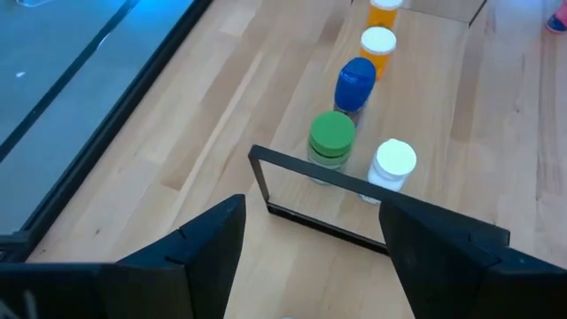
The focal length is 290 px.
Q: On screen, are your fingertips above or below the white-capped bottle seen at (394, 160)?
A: Below.
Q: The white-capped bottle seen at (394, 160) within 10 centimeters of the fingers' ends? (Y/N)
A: N.
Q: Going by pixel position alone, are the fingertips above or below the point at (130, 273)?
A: Above.
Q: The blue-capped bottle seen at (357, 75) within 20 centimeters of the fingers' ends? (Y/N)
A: N.
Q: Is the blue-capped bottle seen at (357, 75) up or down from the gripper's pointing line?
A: Up.
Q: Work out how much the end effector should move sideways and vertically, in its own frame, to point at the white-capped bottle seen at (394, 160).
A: Right by 9.6 centimeters, down by 4.0 centimeters.
